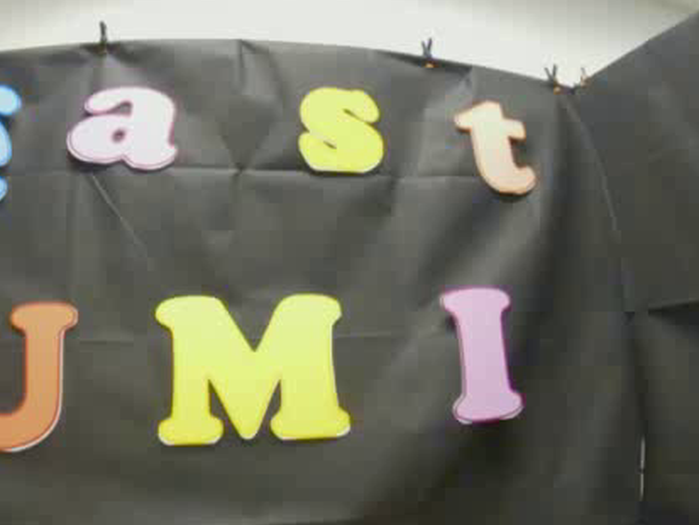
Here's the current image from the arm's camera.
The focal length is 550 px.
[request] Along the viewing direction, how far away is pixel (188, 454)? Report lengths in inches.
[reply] It's about 34.2 inches away.
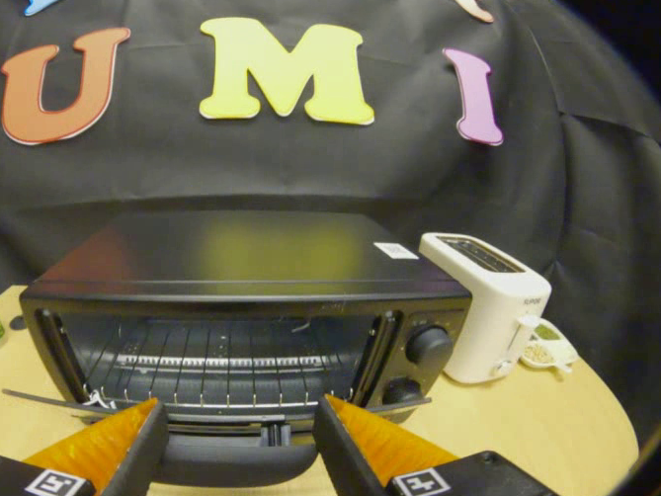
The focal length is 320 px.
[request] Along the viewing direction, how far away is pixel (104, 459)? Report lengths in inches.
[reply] It's about 2.5 inches away.
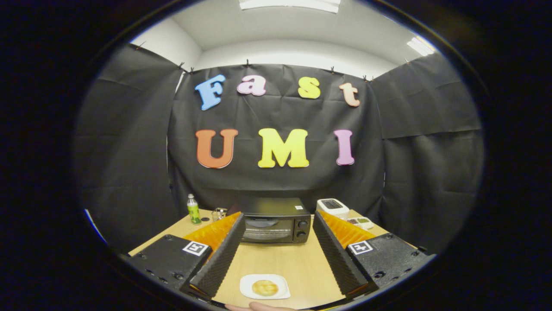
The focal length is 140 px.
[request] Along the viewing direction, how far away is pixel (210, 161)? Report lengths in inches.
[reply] It's about 35.3 inches away.
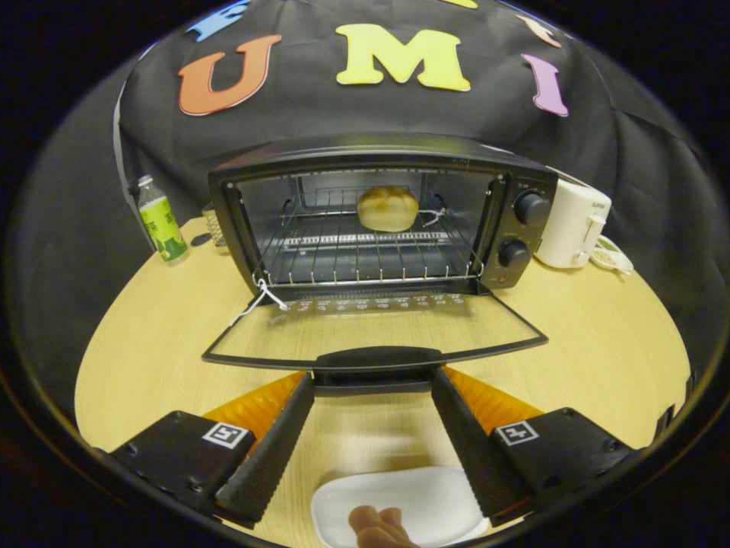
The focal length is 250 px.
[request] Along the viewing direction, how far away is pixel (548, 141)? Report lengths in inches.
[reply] It's about 19.3 inches away.
